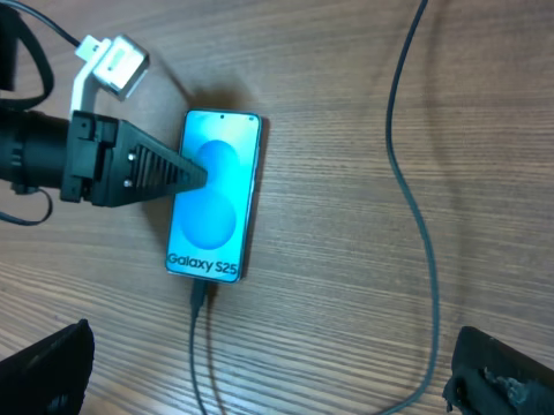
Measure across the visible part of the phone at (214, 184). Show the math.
Physical size ≈ 14.2 cm
Endpoints: (203, 277), (224, 112)
Size in pixels = √((224 - 203)² + (277 - 112)²) = 166 px
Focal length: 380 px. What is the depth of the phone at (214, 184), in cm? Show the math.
Depth = focal length · physical size / size in pixels = 380 · 14.2 / 166 = 32.5 cm
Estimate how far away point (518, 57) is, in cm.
24.5
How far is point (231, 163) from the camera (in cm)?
31.6
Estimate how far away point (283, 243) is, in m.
0.307
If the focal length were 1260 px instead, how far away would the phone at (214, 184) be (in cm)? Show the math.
Depth = focal length · physical size / size in pixels = 1260 · 14.2 / 166 = 107.8 cm
